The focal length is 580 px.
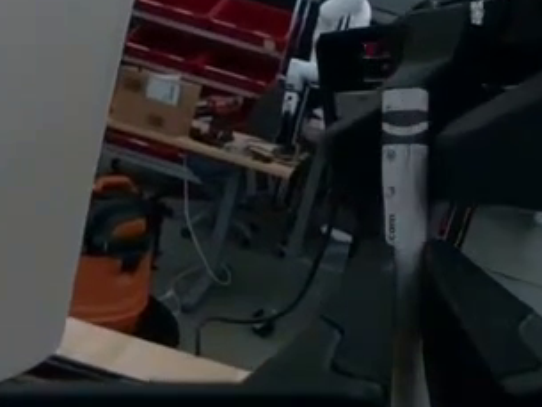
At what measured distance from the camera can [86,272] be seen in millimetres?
2043

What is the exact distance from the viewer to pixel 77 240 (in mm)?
394

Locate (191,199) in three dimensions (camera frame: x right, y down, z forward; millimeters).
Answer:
(-427, -23, 3277)

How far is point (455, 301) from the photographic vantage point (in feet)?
0.251

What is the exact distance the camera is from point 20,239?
35.4 centimetres

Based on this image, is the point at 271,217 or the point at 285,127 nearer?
the point at 285,127

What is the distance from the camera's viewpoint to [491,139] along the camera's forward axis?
10.4 centimetres

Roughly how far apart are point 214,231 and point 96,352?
8.035ft

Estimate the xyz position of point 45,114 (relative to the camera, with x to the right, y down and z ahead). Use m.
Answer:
(-0.123, -0.050, 0.336)

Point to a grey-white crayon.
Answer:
[398, 272]

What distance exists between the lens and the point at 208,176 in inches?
123.88

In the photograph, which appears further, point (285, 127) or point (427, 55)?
point (285, 127)

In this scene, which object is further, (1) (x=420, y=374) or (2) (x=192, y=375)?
(2) (x=192, y=375)

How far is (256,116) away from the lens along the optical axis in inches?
119.63

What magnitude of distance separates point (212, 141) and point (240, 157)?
0.254 meters

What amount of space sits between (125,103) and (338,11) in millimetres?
1111

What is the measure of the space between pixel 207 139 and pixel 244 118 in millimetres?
269

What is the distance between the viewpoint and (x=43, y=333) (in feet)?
1.264
